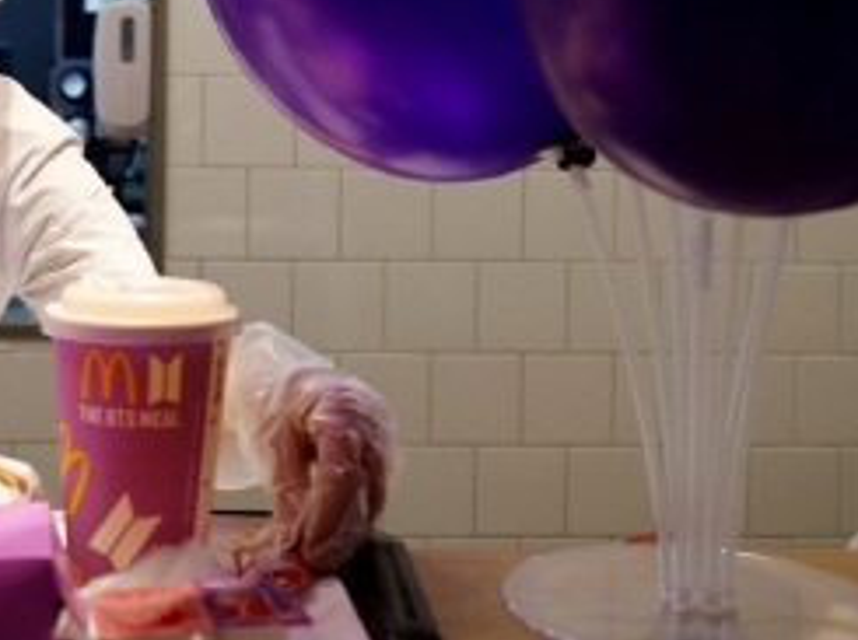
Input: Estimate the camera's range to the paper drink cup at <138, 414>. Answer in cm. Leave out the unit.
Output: 74.6
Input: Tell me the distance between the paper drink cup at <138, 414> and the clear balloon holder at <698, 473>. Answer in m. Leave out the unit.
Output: 0.284
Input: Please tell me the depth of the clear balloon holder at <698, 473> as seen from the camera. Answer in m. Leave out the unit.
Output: 0.841
